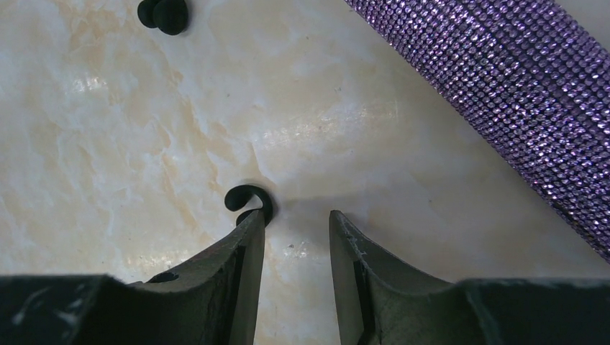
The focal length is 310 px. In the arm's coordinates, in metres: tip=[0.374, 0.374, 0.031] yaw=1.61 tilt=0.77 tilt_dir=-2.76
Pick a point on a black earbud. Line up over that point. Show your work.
Black earbud: at (164, 17)
Where the gripper would land: (303, 211)
Offset right in the picture ≈ -0.070 m
Offset up in the picture ≈ 0.097 m
Picture right, in the arm's axes = (cos(yaw), sin(yaw)) = (cos(1.61), sin(1.61)) = (-0.039, 0.999)
Picture up, in the arm's axes = (-sin(yaw), cos(yaw)) = (-0.999, -0.039)
Move = offset right × picture right + offset up × picture up = -0.070 × (-0.039, 0.999) + 0.097 × (-0.999, -0.039) = (-0.094, -0.074) m
Target = tip + move = (0.374, 0.374) + (-0.094, -0.074) = (0.280, 0.300) m
Distance to move = √((-0.094)² + (-0.074)²) = 0.120 m
Already lined up (within 0.02 m)? 0.120 ≥ 0.02, so no
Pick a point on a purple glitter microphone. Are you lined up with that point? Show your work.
Purple glitter microphone: at (507, 57)
Where the gripper would land: (303, 211)
Offset right in the picture ≈ 0.075 m
Offset up in the picture ≈ 0.063 m
Picture right, in the arm's axes = (cos(yaw), sin(yaw)) = (cos(1.61), sin(1.61)) = (-0.039, 0.999)
Picture up, in the arm's axes = (-sin(yaw), cos(yaw)) = (-0.999, -0.039)
Move = offset right × picture right + offset up × picture up = 0.075 × (-0.039, 0.999) + 0.063 × (-0.999, -0.039) = (-0.066, 0.072) m
Target = tip + move = (0.374, 0.374) + (-0.066, 0.072) = (0.308, 0.446) m
Distance to move = √((-0.066)² + 0.072²) = 0.098 m
Lined up (within 0.02 m)? 0.098 ≥ 0.02, so no
